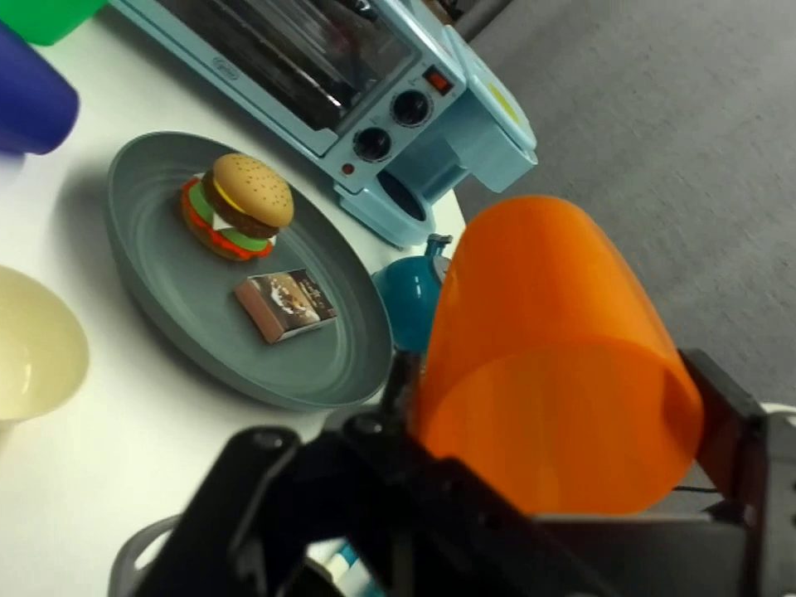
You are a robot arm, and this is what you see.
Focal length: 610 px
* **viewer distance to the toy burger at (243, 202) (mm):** 428
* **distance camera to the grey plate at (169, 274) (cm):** 40.4
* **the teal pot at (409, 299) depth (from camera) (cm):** 59.6
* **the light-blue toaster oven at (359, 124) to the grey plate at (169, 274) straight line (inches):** 11.1
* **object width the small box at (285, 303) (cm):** 5.0
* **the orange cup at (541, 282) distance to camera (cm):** 15.7
